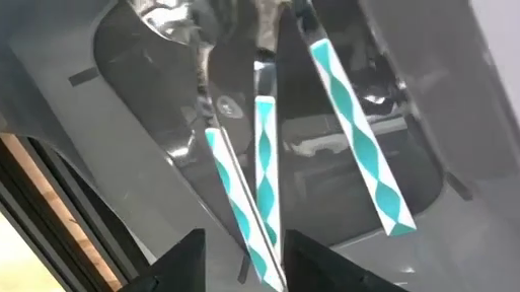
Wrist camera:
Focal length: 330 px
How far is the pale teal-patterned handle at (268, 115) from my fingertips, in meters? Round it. 0.04 m
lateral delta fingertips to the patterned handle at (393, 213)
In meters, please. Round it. 0.08 m right
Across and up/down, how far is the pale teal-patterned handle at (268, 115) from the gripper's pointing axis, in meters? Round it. 0.01 m right and 0.04 m up
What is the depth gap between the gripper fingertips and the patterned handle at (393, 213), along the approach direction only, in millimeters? 48 mm
